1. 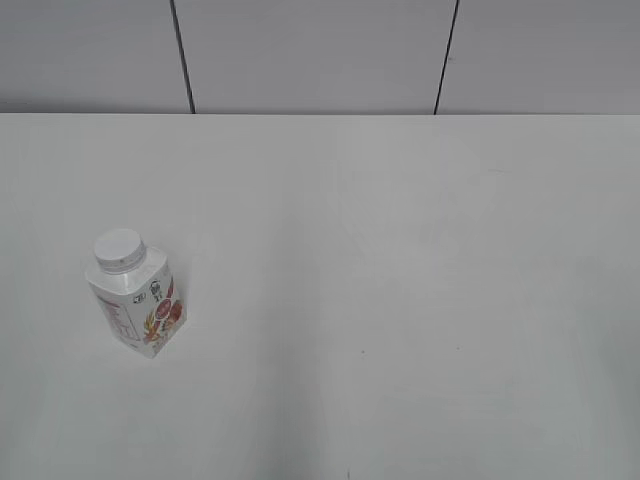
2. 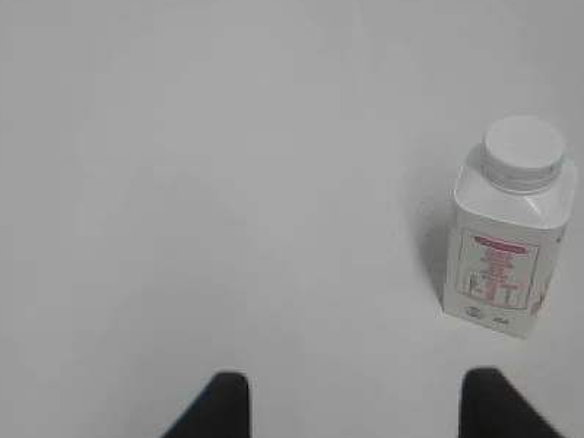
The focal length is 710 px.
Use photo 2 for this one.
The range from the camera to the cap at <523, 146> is 33.4 cm.
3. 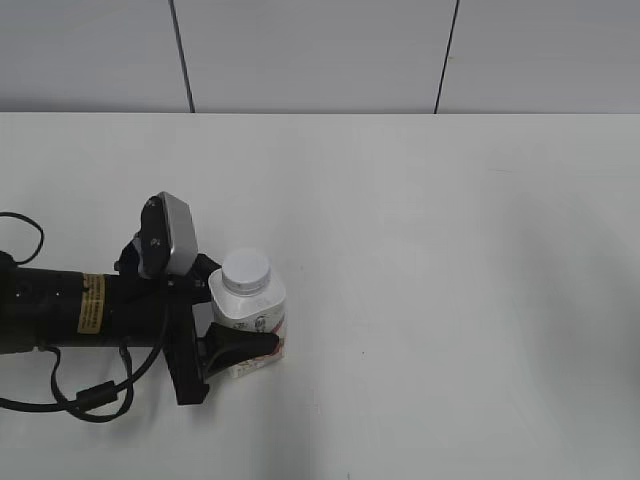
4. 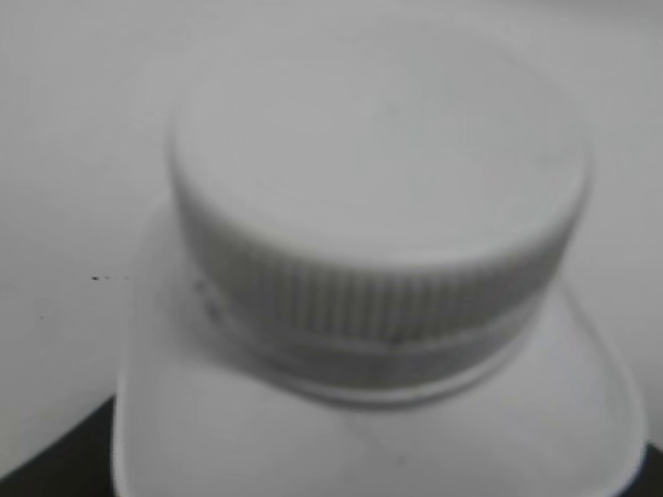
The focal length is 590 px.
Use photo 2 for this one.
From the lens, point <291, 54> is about 59.5 cm away.
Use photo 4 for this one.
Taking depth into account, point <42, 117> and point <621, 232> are 20.4 cm apart.
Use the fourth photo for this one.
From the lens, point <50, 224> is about 17.7 cm away.
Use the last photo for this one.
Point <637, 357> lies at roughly 17.8 cm from the camera.
